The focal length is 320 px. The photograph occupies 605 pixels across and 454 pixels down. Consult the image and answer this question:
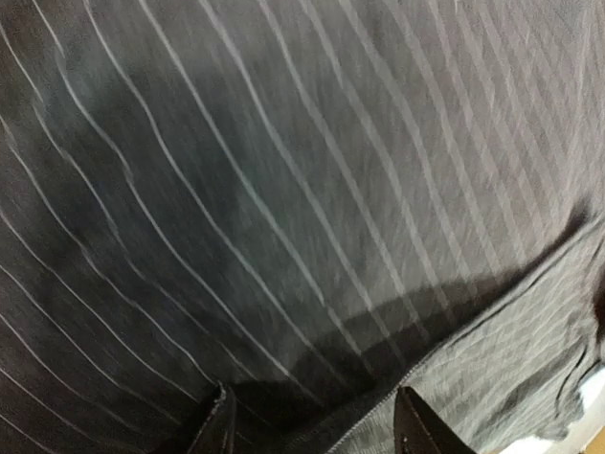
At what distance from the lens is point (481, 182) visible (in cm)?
10.0

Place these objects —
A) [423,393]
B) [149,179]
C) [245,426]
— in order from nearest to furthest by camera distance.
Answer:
[149,179] < [245,426] < [423,393]

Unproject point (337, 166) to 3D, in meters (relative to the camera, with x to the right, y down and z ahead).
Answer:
(0.009, -0.017, 0.087)

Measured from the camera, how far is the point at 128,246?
0.250 feet

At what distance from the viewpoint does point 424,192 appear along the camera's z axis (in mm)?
95

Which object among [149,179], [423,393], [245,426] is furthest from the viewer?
[423,393]

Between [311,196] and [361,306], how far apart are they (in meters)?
0.039

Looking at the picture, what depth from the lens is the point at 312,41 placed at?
0.249 ft

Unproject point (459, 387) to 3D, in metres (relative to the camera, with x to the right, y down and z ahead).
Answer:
(0.075, 0.077, 0.130)

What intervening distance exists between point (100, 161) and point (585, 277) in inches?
9.79

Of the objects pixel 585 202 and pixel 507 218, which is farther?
pixel 585 202

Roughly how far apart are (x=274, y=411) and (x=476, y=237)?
3.73 inches

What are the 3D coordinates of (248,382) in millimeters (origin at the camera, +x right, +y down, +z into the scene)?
(-17, 49, 92)

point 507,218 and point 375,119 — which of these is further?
point 507,218

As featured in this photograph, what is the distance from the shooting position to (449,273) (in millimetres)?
107

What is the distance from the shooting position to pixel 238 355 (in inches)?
3.52

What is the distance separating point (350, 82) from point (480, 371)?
14.3 centimetres

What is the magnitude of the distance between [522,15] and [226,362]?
0.168m

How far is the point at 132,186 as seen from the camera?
73 mm

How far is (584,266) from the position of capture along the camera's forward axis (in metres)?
0.144

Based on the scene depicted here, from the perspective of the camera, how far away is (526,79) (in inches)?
3.80

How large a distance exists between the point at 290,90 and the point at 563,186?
0.440 ft
